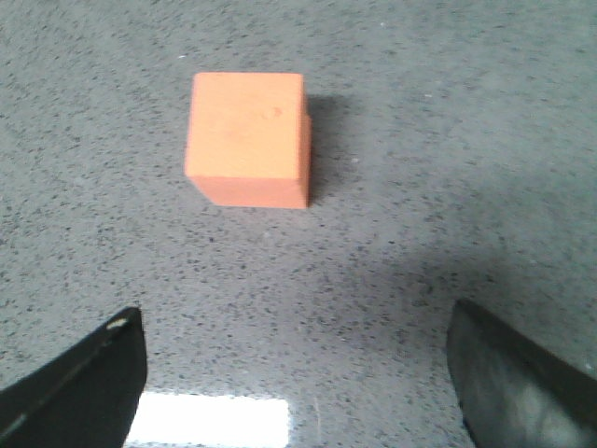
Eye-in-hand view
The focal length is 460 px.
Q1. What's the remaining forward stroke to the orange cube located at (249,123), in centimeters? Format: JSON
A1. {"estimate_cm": 14.9}

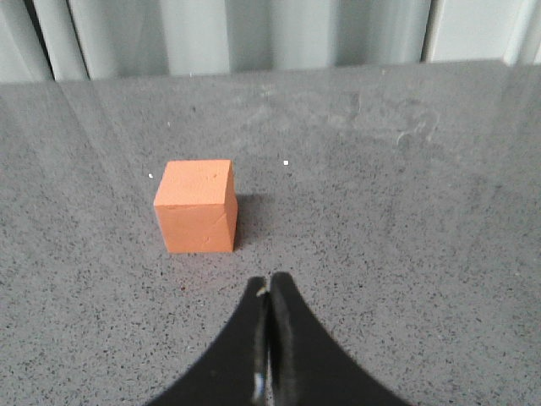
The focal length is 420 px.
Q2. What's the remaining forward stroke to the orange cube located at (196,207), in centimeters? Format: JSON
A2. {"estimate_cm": 22.1}

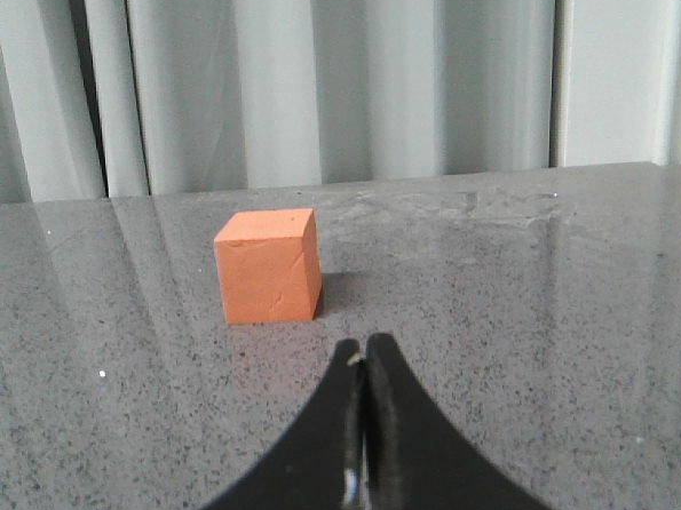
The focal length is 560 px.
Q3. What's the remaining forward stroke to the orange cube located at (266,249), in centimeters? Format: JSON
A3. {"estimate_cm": 24.5}

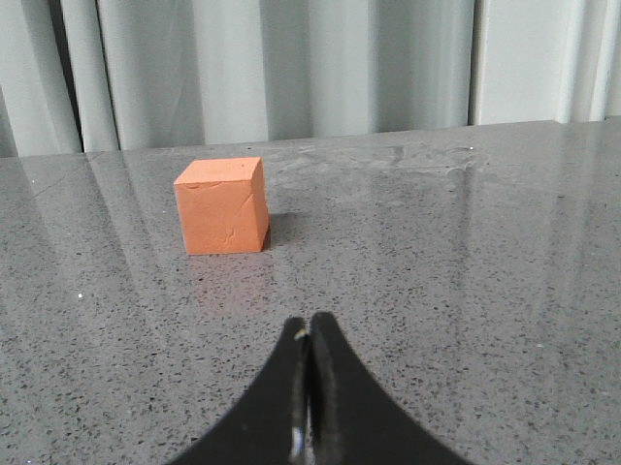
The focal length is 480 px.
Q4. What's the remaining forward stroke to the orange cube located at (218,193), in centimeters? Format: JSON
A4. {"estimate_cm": 24.9}

